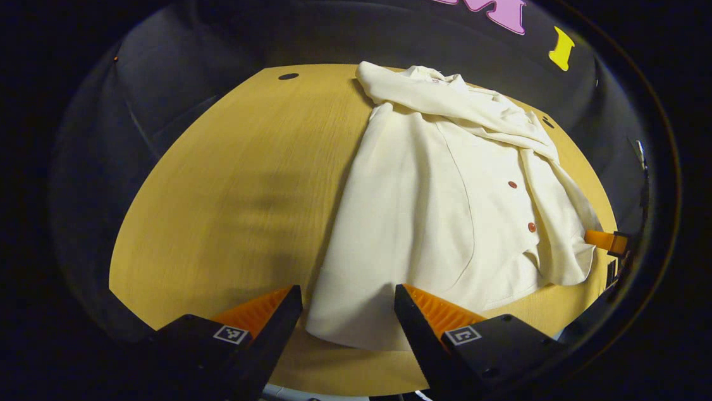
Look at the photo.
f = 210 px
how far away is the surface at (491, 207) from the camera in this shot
It's 17.7 cm away.
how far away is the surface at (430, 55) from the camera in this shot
It's 40.9 cm away.
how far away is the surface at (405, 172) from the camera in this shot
It's 20.0 cm away.
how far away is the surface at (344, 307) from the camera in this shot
It's 12.7 cm away.
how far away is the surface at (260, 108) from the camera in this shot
It's 29.6 cm away.
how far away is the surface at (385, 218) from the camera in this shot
It's 17.0 cm away.
